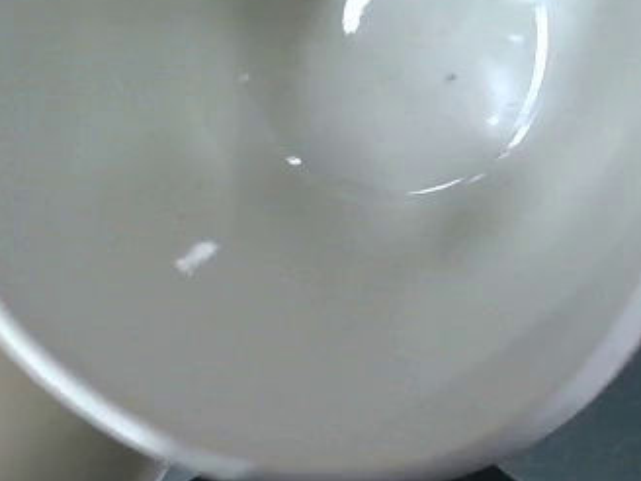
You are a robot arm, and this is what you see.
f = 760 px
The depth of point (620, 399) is 163 millimeters.
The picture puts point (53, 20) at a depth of 98 millimeters.
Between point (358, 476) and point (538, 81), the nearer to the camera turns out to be point (358, 476).
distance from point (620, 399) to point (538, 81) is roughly 78 millimeters
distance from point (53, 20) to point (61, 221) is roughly 24 millimeters
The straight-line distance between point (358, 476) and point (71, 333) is 37 millimeters.
